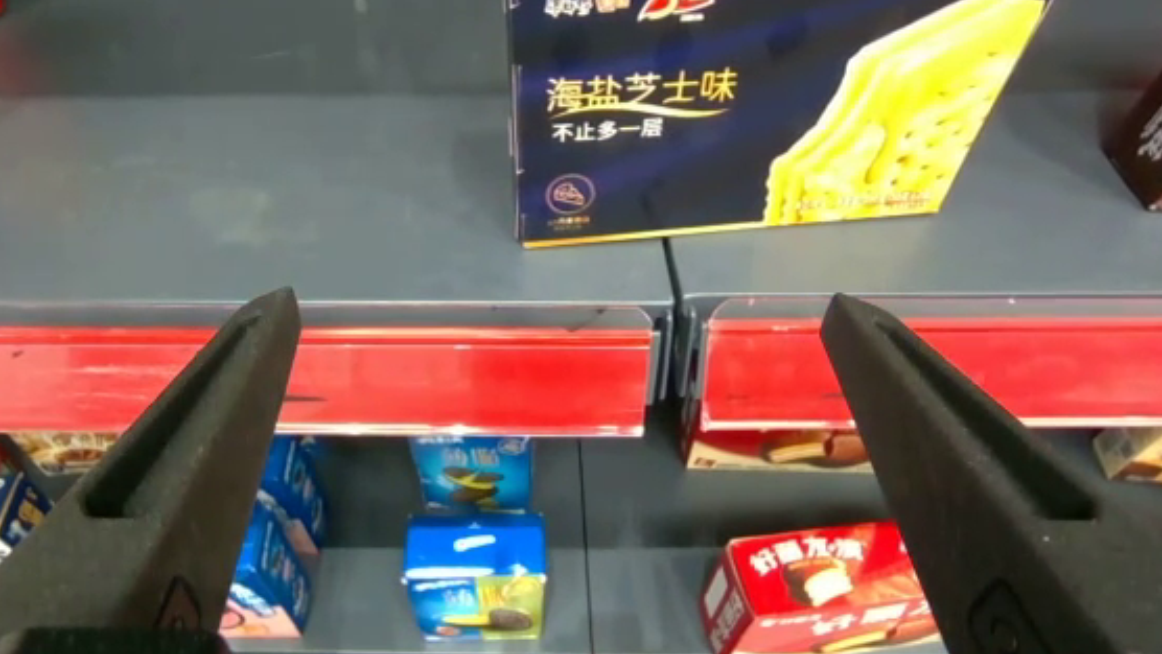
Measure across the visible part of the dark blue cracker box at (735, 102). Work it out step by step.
Actual size ≈ 15.8 cm
Endpoints: (515, 102), (993, 102)
Size in pixels = 993 − 515 = 478 px
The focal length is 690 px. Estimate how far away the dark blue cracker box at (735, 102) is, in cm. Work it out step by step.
Distance from the camera = focal length × actual size ÷ size in pixels = 690 × 15.8 ÷ 478 = 22.8 cm
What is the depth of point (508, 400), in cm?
24.1
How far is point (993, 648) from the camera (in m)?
0.079
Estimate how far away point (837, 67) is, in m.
0.213
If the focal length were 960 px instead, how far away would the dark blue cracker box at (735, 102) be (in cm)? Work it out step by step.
Distance from the camera = focal length × actual size ÷ size in pixels = 960 × 15.8 ÷ 478 = 31.7 cm
